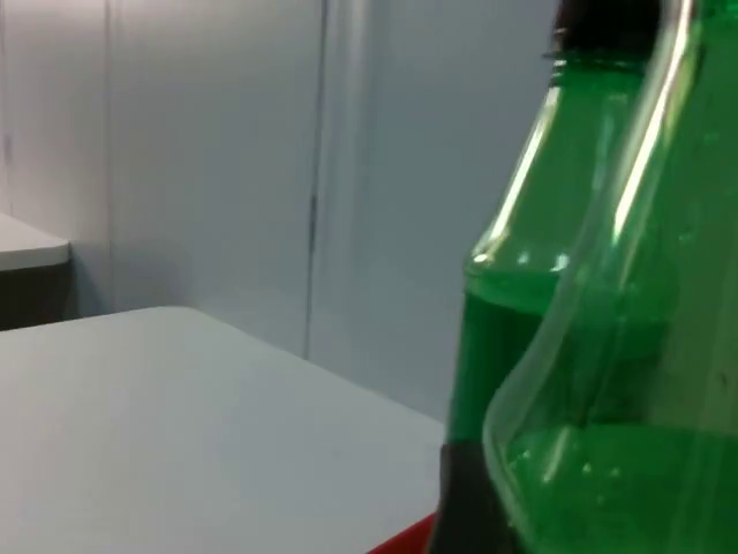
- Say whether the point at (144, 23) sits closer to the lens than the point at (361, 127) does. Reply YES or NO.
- NO
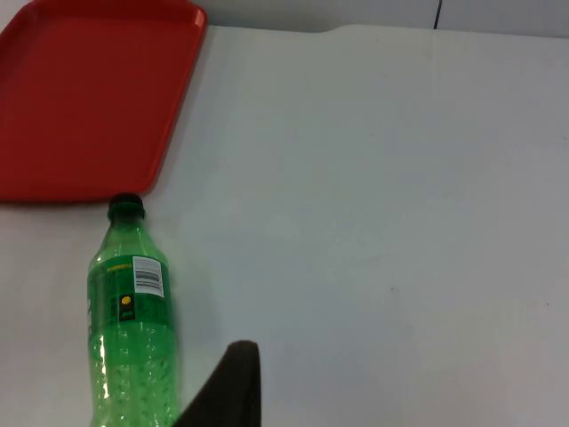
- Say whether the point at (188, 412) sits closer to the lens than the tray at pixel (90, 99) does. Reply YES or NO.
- YES
